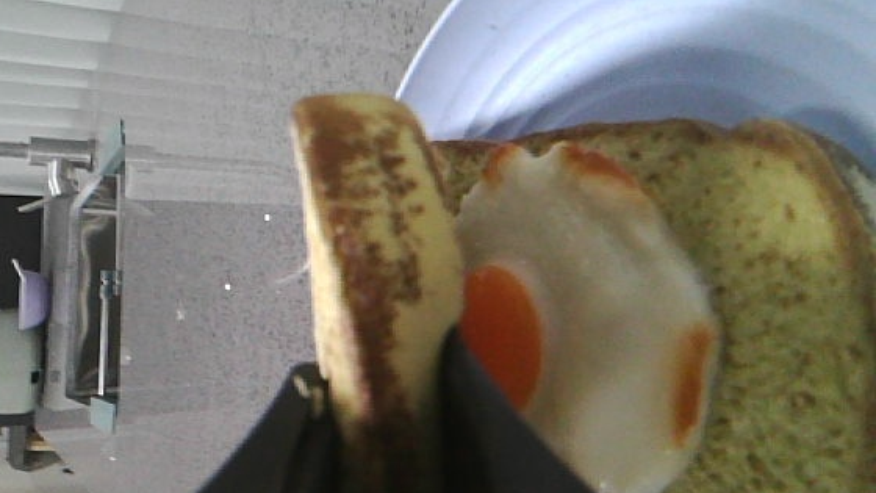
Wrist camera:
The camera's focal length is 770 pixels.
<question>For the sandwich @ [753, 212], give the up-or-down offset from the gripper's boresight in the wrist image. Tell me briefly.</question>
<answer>Around 2.1 centimetres up, I think.</answer>
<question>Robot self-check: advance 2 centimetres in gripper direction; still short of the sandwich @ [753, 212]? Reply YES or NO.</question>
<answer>YES</answer>
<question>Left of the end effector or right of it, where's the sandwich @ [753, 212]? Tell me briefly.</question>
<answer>Right.</answer>
